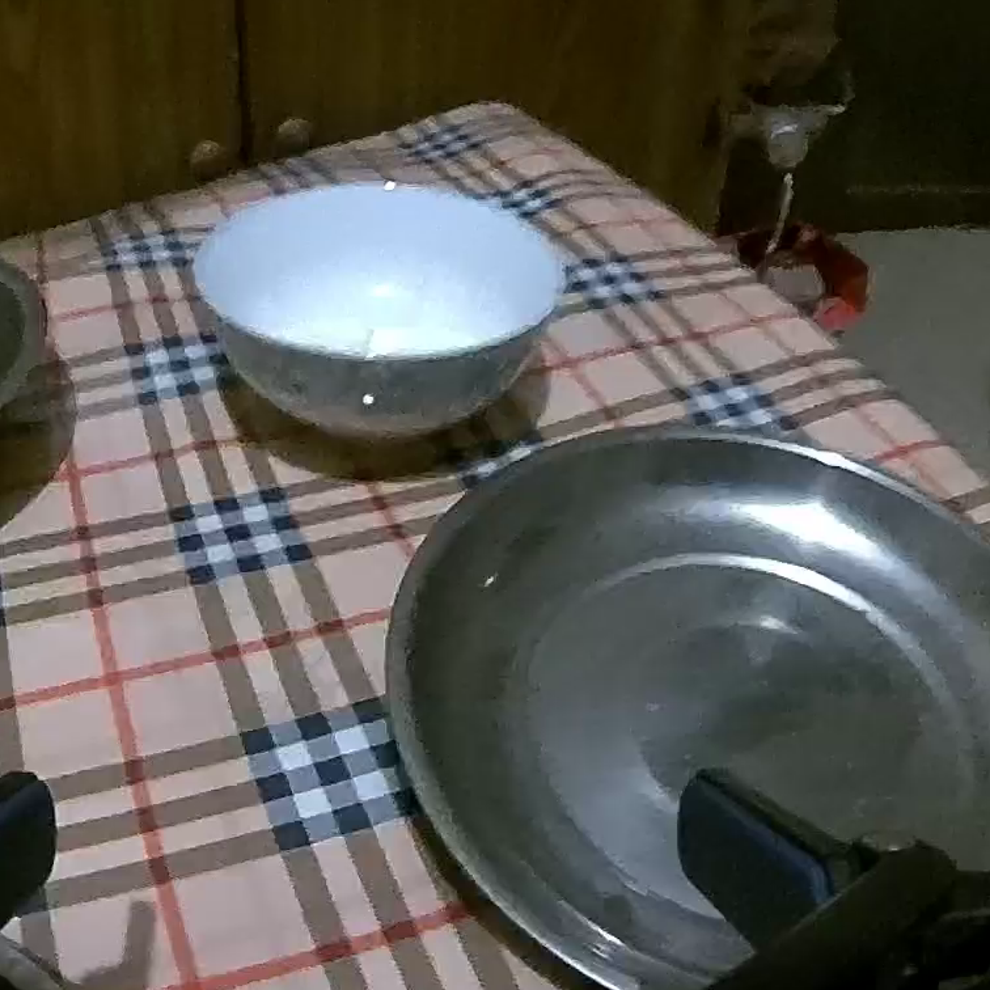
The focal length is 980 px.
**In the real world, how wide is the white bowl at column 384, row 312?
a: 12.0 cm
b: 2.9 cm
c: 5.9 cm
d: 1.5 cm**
a

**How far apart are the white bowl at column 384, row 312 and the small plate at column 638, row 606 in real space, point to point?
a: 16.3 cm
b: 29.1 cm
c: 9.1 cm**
a

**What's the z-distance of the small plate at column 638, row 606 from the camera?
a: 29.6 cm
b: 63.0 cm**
a

